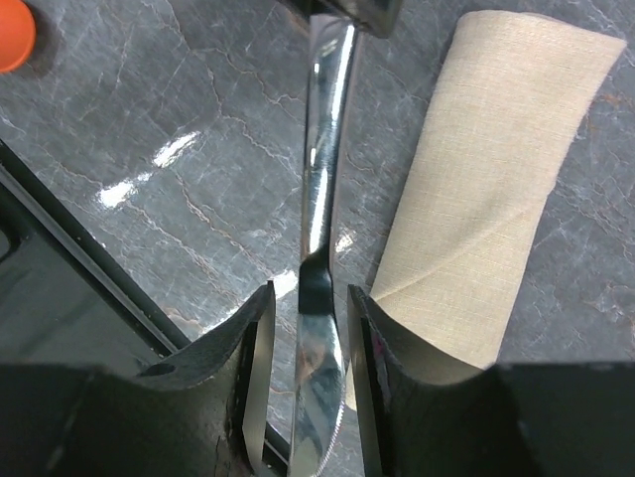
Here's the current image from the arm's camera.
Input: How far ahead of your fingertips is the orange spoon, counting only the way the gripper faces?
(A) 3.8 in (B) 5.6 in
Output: (B) 5.6 in
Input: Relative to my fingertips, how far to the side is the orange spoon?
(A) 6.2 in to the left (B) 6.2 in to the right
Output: (A) 6.2 in to the left
